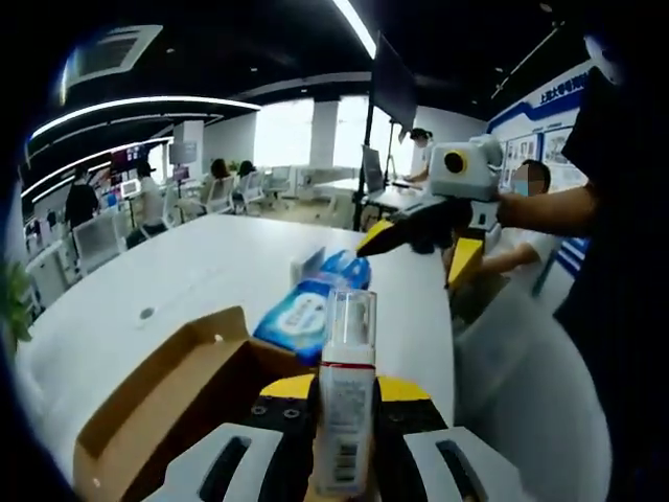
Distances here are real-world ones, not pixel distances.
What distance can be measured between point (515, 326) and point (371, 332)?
283mm

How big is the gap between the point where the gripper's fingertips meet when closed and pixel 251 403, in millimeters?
188

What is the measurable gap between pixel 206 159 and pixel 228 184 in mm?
3832

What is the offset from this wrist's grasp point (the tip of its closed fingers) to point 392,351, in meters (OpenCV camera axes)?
(0.078, 0.076, 0.218)

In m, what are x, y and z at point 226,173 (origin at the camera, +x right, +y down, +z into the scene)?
(-1.500, -1.274, 2.257)

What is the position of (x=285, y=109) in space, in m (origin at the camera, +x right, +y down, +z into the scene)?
(-1.367, -3.747, 3.829)

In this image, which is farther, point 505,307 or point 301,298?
point 301,298

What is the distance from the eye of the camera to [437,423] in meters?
0.062

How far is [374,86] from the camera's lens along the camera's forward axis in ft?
1.927

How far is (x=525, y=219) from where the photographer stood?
229mm

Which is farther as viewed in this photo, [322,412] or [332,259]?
[332,259]

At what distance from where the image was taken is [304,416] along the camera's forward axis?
0.071 metres

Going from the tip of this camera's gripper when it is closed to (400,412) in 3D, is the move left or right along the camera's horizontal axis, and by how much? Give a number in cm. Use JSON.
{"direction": "right", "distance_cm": 2.4}

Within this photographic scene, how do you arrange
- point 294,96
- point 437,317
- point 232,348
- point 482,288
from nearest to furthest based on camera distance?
point 232,348 < point 437,317 < point 482,288 < point 294,96

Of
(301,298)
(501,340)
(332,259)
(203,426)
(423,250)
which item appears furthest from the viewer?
(423,250)

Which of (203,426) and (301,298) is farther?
(301,298)

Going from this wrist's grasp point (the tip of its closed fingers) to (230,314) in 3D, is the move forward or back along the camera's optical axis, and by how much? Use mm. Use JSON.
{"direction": "forward", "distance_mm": 115}

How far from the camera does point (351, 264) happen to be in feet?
1.576

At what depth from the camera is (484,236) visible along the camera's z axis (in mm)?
179

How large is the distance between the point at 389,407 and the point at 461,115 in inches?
184.70

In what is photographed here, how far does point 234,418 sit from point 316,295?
25.8 cm

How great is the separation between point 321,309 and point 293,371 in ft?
0.511

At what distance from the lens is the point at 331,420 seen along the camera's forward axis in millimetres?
88

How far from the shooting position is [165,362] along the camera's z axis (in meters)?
0.230

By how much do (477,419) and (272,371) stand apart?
0.290m

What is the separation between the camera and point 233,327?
24.1 cm

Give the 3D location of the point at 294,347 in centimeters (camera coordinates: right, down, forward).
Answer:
(-7.2, 10.1, 29.0)
